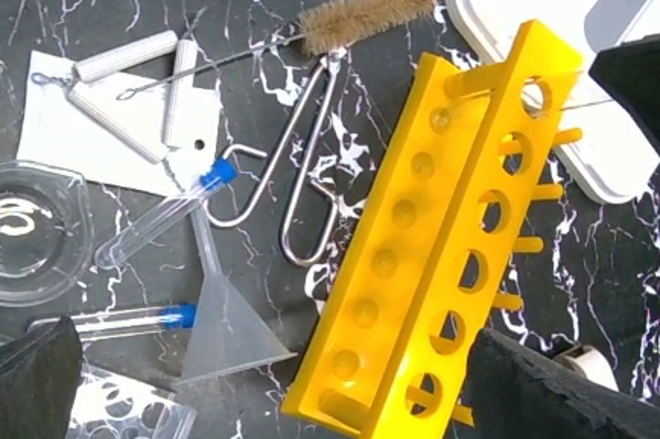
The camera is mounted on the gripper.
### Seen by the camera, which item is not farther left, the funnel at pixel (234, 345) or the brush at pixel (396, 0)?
The brush

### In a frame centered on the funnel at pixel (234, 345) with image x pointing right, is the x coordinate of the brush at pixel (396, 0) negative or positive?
Positive

